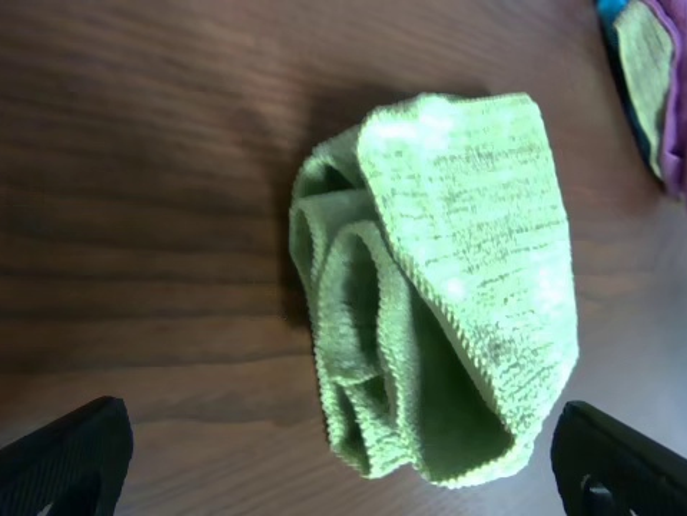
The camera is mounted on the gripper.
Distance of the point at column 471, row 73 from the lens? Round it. 26 centimeters
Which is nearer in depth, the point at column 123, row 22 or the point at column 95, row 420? the point at column 95, row 420
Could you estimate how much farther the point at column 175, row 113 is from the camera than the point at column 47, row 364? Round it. 3 centimeters
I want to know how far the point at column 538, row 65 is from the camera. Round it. 32 centimeters
